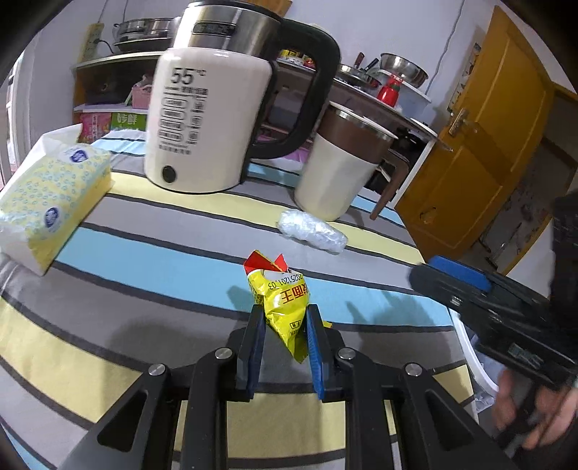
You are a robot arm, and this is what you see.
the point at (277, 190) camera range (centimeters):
29.5
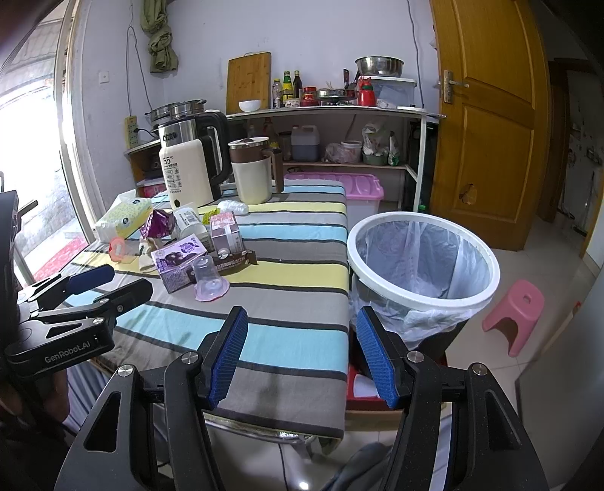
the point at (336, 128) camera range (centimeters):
129.5
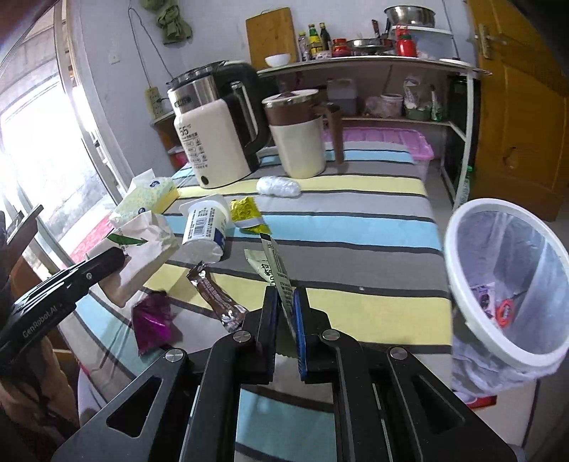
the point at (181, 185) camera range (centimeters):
47.2
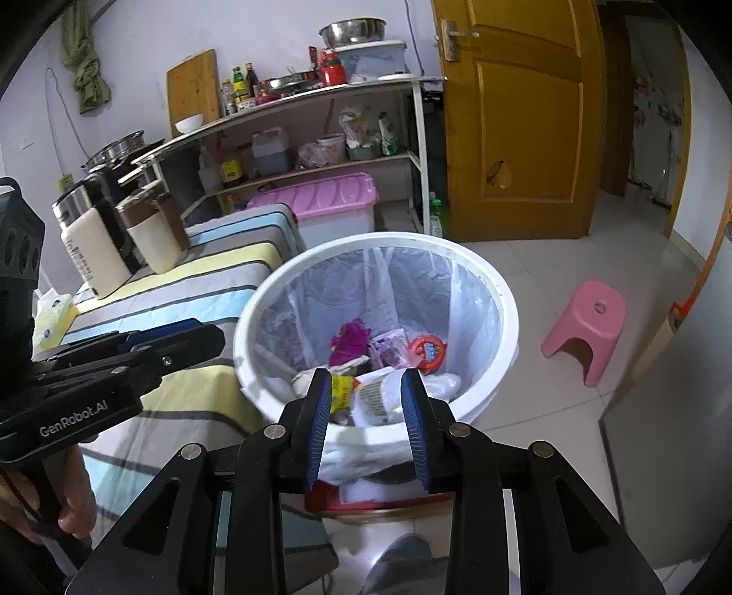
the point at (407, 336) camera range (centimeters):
35.0
